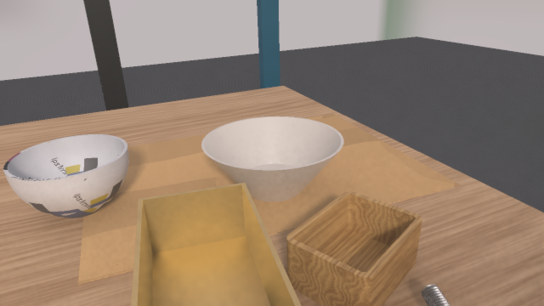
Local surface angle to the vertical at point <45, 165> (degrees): 18
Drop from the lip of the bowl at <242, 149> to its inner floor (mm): 36
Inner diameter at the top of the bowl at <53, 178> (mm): 81
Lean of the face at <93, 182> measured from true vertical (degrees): 7
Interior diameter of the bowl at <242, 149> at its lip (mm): 111
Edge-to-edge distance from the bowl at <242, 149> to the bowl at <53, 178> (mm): 57
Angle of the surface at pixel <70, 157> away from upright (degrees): 18
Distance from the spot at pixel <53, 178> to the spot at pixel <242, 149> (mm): 161
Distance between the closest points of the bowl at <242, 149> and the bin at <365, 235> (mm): 28
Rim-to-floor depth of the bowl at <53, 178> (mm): 44
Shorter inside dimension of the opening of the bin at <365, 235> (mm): 46
